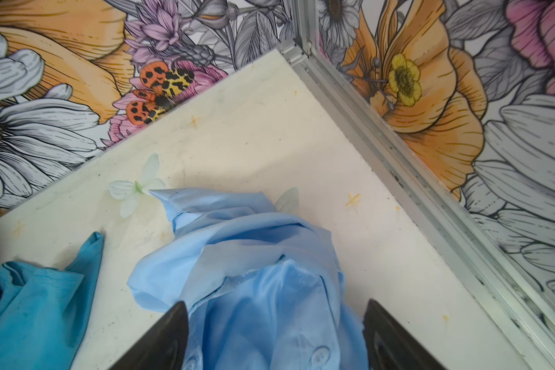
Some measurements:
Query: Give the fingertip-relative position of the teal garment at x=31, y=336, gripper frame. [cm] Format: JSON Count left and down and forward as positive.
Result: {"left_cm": 31.6, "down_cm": 19.6, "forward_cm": 11.0}
